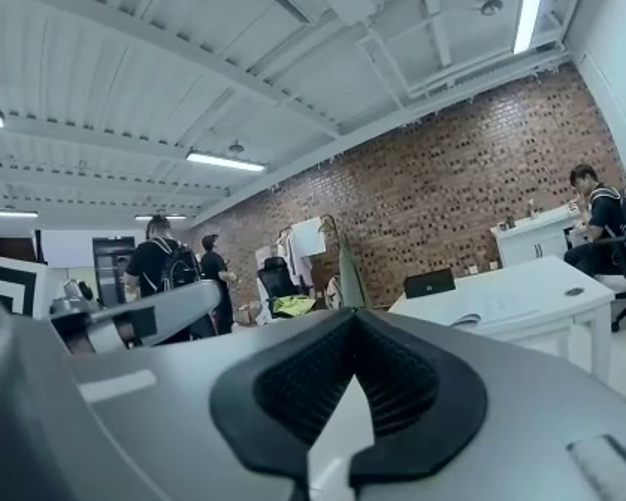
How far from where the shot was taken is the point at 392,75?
75.89 inches

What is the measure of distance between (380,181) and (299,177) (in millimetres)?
1431

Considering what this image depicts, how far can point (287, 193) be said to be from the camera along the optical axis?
3.80 m

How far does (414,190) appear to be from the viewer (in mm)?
2495

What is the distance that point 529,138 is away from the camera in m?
1.54

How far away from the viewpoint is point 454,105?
1976 mm

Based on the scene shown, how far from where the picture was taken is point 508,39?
3.873 feet

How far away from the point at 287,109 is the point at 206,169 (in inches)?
88.57

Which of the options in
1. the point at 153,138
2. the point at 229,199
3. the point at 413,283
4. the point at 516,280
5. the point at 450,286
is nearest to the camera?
the point at 516,280

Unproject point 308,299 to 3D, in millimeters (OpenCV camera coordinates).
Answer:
(-63, 630, 2957)

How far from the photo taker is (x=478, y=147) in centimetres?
192.2

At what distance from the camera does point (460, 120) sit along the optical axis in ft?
6.49

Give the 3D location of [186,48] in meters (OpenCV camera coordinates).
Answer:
(-1.077, -1.450, 1.244)

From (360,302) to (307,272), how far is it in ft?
2.93

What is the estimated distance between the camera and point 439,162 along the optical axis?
2237 millimetres

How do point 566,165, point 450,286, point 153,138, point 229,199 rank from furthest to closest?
point 229,199 → point 153,138 → point 566,165 → point 450,286

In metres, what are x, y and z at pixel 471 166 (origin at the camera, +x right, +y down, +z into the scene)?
(1.780, -0.893, 2.024)

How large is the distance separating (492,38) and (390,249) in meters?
2.83

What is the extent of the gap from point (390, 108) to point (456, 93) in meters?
0.91

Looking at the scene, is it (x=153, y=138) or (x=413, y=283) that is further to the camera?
(x=153, y=138)

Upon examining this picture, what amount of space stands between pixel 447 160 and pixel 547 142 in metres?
1.20

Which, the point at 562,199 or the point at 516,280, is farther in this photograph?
the point at 562,199

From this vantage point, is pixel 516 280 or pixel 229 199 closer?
pixel 516 280
